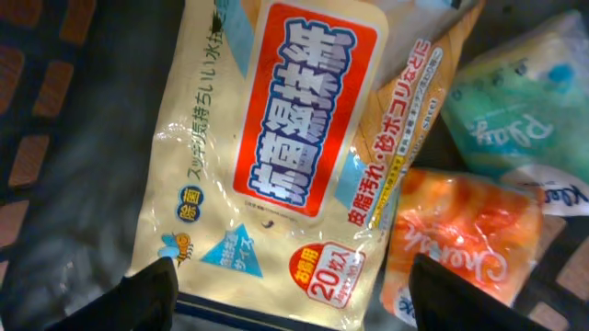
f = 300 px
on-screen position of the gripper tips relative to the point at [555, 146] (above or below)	below
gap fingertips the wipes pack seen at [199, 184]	2.7 in
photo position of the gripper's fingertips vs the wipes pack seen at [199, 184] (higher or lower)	lower
